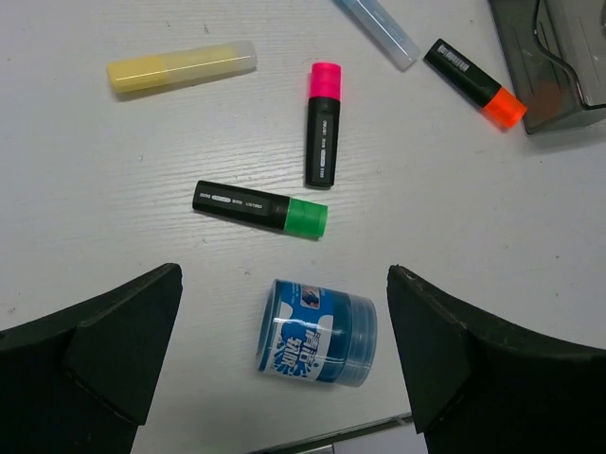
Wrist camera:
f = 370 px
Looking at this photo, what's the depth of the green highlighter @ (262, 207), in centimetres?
Approximately 28.7 cm.

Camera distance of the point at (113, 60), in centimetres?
It's 29.9 cm away.

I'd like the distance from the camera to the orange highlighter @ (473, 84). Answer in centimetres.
Roughly 33.7 cm from the viewpoint.

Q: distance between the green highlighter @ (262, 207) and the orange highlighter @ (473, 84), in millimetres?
Estimated: 226 mm.

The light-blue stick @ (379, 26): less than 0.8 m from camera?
yes

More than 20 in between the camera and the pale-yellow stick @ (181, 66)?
no

